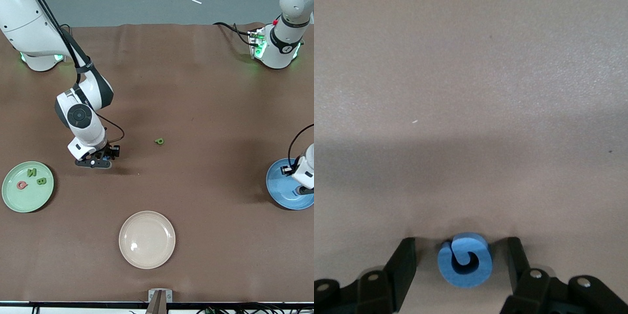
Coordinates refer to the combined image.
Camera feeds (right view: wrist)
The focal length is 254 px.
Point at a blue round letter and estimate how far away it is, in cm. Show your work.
Pixel: (466, 261)
Endpoints: (437, 260), (492, 260)
Size in the image = 492 - 437 = 55 px
Actual size ~ 3.1 cm
Depth = focal length * actual size / size in the image = 254 * 3.1 / 55 = 14.3 cm
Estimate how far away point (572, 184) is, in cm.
14.5
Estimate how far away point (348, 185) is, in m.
0.148
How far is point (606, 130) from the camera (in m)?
0.141
